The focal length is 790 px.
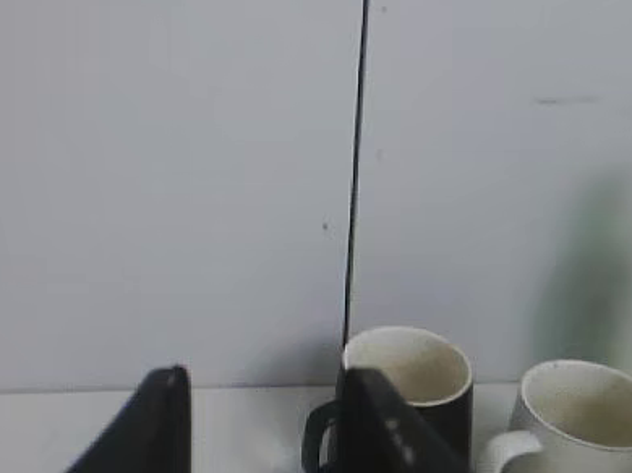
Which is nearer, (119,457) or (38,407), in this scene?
(119,457)

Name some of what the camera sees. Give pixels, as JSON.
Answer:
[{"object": "black mug", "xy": [423, 394]}]

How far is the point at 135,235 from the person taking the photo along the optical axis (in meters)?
0.557

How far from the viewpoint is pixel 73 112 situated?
515 millimetres

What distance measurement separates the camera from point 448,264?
60.6 centimetres

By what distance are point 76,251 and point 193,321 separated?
10.1 cm

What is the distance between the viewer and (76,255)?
55.7cm

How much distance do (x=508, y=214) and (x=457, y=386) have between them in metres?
0.143

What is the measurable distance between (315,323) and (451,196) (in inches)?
5.45

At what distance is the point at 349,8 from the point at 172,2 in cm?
11.3

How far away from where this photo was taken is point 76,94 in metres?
0.511

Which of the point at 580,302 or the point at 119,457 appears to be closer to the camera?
the point at 119,457

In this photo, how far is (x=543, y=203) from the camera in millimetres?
594

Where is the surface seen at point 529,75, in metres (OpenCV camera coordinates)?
(0.142, -0.109, 0.550)

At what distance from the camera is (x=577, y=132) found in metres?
0.574

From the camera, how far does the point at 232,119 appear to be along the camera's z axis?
1.748ft

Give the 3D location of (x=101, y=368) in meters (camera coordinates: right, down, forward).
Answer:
(-0.162, 0.100, 0.596)
